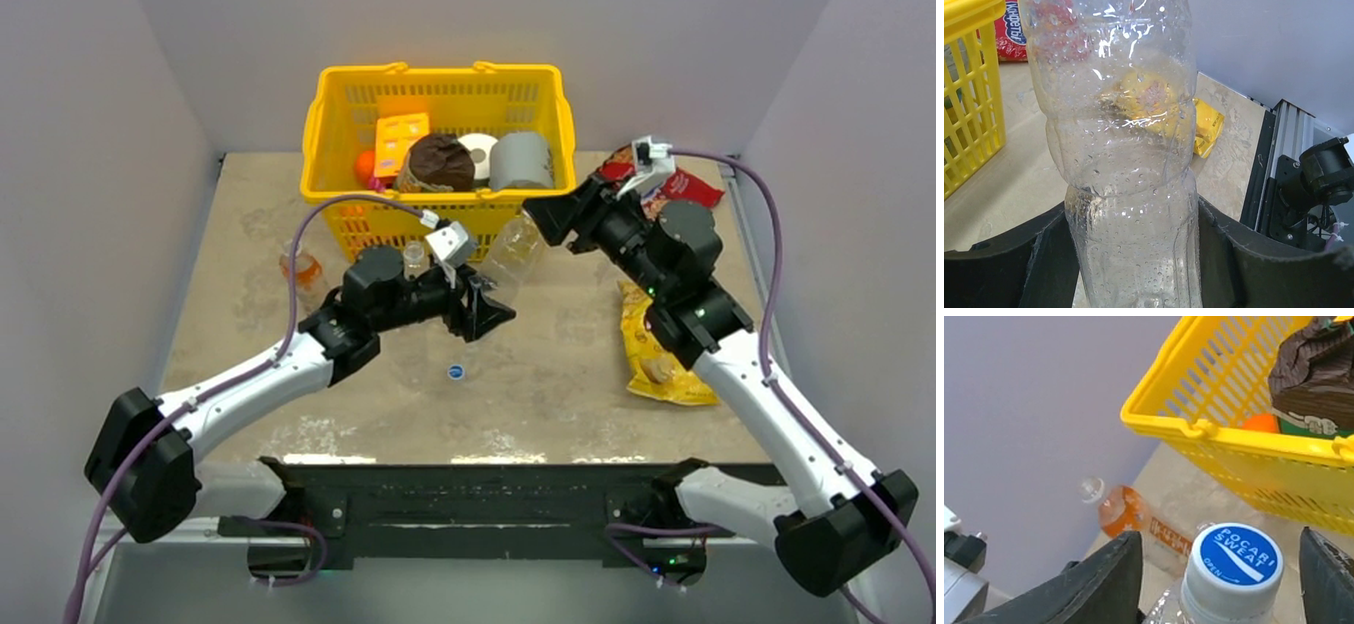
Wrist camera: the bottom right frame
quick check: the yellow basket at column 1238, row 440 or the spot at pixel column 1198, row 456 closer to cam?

the yellow basket at column 1238, row 440

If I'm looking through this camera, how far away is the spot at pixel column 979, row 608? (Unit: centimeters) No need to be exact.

21cm

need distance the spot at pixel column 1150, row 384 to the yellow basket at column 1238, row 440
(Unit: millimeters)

182mm

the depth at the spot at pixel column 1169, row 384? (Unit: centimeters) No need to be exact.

55cm

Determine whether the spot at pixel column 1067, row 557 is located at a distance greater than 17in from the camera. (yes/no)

yes

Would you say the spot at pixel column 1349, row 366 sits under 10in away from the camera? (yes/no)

no

